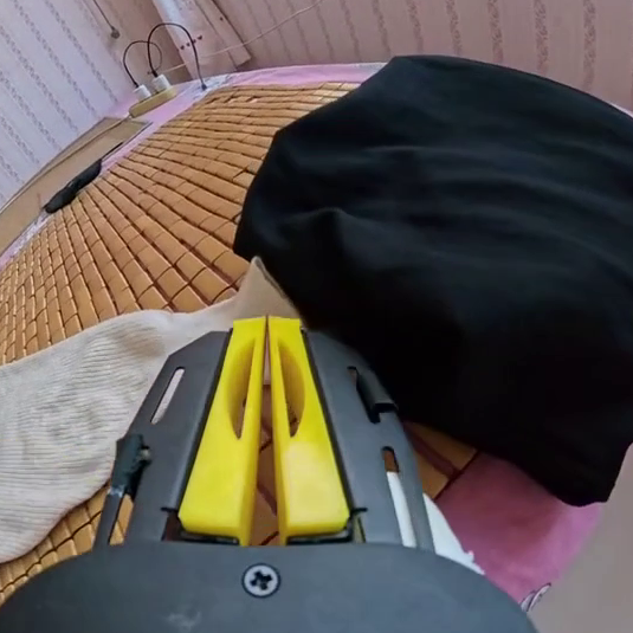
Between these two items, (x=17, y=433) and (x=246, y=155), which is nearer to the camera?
(x=17, y=433)

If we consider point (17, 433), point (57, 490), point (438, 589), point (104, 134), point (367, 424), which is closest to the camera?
point (438, 589)

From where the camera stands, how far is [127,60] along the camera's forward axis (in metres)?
1.150

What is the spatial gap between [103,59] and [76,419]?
1.756 metres

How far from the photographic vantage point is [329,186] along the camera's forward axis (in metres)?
0.199

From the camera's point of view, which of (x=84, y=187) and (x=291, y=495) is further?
(x=84, y=187)

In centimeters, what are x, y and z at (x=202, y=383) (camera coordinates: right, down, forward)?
(-3.0, 1.8, 8.4)

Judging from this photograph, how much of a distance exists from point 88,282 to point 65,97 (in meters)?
1.515

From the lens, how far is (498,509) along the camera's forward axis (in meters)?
0.130

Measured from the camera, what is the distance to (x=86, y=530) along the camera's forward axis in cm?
16.8

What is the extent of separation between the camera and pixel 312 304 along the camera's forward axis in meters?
0.182

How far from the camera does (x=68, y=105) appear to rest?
110.0cm

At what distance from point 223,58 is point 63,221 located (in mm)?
1146

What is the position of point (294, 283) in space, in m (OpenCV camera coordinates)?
(-0.013, -0.019, 0.186)

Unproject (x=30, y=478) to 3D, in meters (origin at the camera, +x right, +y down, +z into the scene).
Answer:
(-0.239, 0.141, 0.193)

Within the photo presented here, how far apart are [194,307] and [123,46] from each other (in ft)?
5.690

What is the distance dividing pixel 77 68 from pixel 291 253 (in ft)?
5.820

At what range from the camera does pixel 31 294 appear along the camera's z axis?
39.1cm

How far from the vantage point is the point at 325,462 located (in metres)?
0.069

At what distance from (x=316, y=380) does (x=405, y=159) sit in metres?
0.170

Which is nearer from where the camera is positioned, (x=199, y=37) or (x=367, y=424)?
(x=367, y=424)

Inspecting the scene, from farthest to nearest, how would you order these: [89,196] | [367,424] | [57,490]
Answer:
1. [89,196]
2. [57,490]
3. [367,424]

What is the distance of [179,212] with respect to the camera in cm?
36.4
